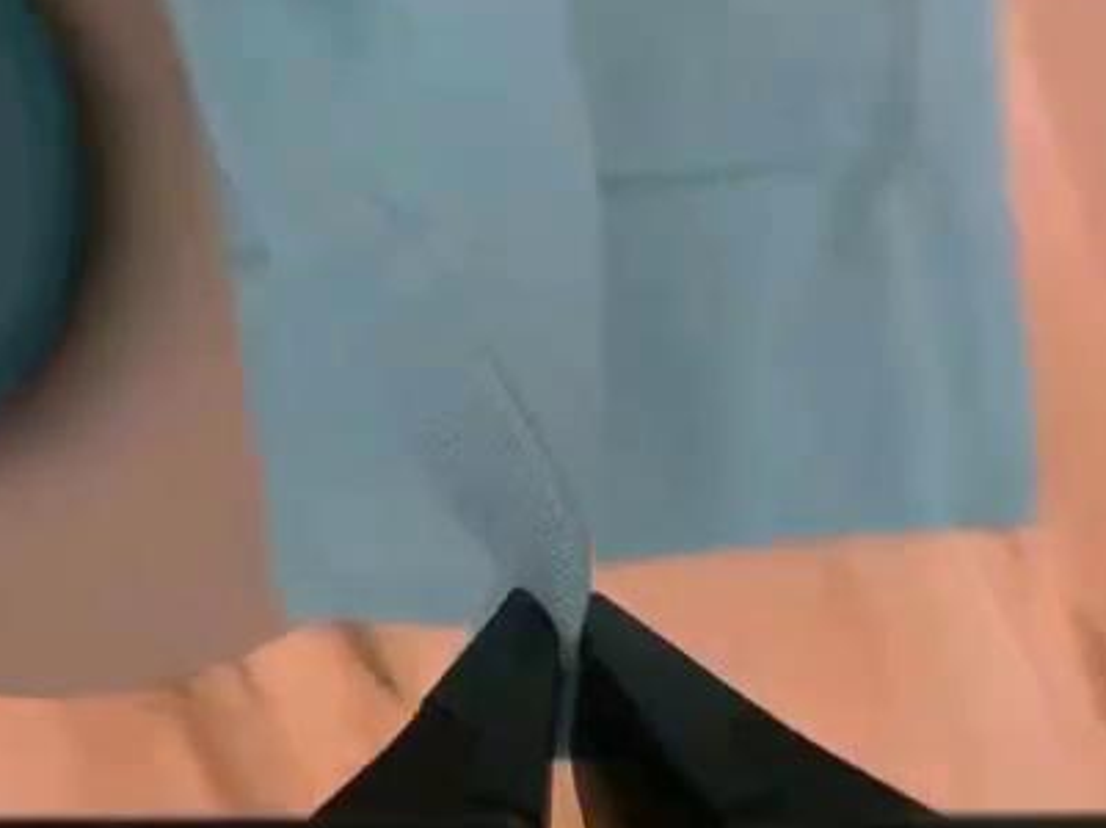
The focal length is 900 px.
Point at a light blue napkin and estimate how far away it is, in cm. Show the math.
Pixel: (619, 205)
Edge pixels: (241, 299), (1016, 299)
Span in the image = 1016 - 241 = 775 px
Physical span ≈ 22.6 cm
Distance from the camera = focal length × physical span / span in the image = 900 × 22.6 / 775 = 26.2 cm
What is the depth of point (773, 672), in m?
0.271
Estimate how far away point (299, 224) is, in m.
0.263
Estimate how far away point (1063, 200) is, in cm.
24.4
